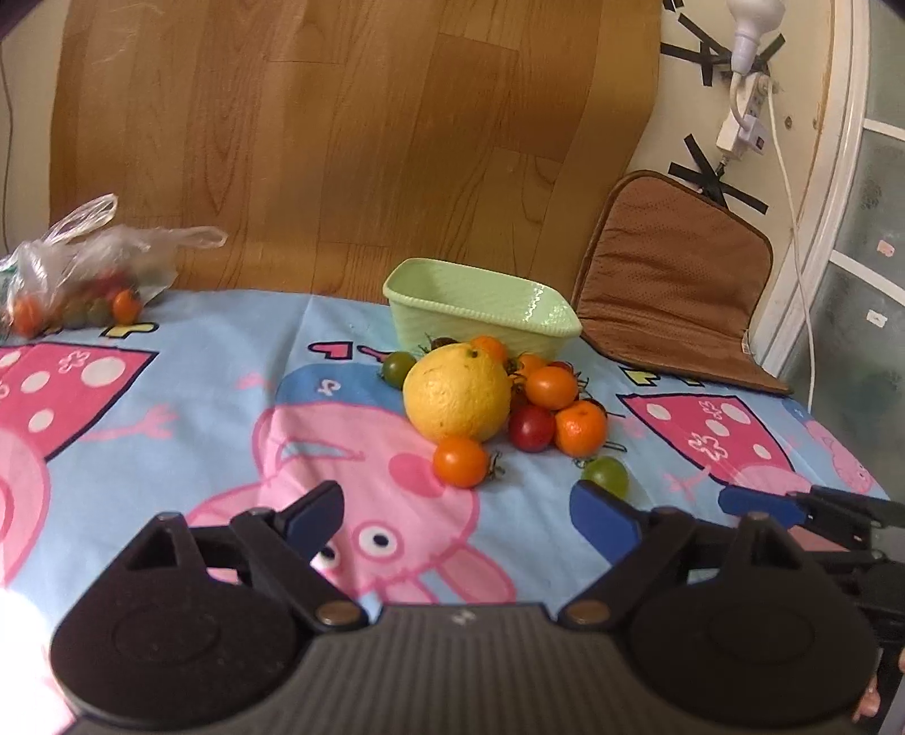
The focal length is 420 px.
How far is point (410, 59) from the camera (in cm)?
33.7
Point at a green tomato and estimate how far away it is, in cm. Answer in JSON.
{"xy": [608, 473], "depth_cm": 23.2}
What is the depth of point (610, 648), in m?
0.050
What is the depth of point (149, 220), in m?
0.377
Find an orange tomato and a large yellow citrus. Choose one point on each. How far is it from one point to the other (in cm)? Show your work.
Orange tomato: at (580, 435), depth: about 26.3 cm
Large yellow citrus: at (457, 389), depth: about 23.8 cm
Offset across the image: about 8.4 cm
Depth offset = 26.3 - 23.8 = 2.5 cm
Straight-line distance = sqrt(offset across the image^2 + depth offset^2) = sqrt(8.4^2 + 2.5^2) = 8.8 cm
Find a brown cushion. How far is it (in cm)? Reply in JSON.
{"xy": [673, 274], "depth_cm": 53.8}
